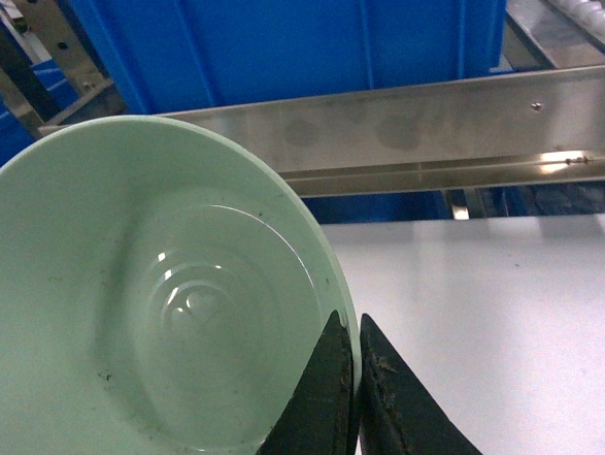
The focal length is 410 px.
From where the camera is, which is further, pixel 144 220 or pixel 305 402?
pixel 144 220

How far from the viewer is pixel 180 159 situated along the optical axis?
11.5 cm

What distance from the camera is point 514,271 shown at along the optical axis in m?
0.40

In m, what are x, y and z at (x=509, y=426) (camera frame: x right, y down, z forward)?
(0.160, 0.154, 0.311)

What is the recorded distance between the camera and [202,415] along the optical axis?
0.14m

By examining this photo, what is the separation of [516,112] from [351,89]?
0.13 meters

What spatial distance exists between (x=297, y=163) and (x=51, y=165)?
0.900ft

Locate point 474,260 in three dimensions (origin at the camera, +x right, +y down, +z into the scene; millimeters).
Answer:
(178, 34, 421)

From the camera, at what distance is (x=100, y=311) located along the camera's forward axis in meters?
0.15

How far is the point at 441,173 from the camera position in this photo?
358 mm

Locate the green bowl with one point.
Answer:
(150, 305)

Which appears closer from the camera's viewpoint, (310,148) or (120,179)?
(120,179)

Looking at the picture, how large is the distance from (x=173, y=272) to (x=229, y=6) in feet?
0.81

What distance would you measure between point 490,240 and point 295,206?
39.8 centimetres

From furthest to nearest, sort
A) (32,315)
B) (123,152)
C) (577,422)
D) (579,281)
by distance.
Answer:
(579,281) → (577,422) → (32,315) → (123,152)

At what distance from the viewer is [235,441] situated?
0.14 m

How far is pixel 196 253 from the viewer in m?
0.14

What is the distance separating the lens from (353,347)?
0.272 ft
